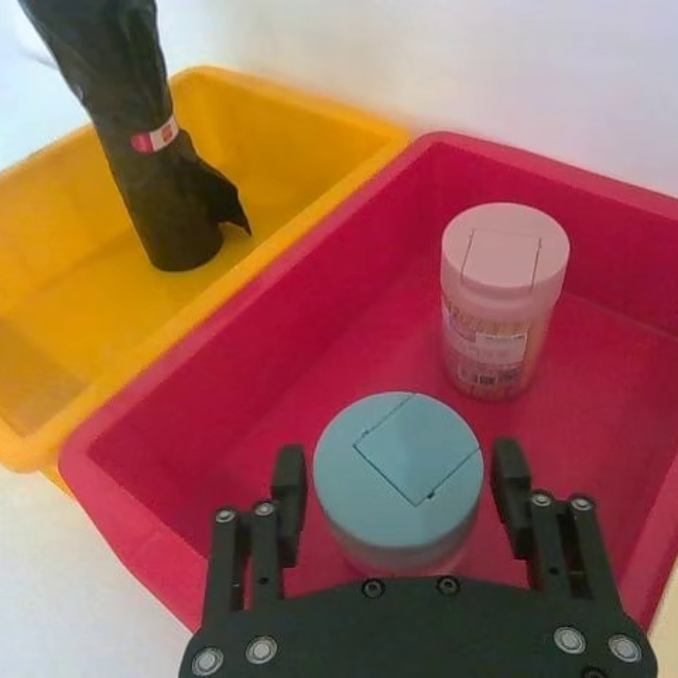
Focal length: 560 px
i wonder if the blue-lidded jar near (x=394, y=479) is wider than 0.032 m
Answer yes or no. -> yes
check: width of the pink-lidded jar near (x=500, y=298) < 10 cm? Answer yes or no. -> yes
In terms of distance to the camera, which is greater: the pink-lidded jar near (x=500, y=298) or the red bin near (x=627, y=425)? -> red bin
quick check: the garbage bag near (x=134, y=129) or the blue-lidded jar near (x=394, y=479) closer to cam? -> blue-lidded jar
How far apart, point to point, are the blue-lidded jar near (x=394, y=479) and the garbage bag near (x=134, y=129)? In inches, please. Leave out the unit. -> 8.5
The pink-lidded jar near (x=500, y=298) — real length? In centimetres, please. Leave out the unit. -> 8.8
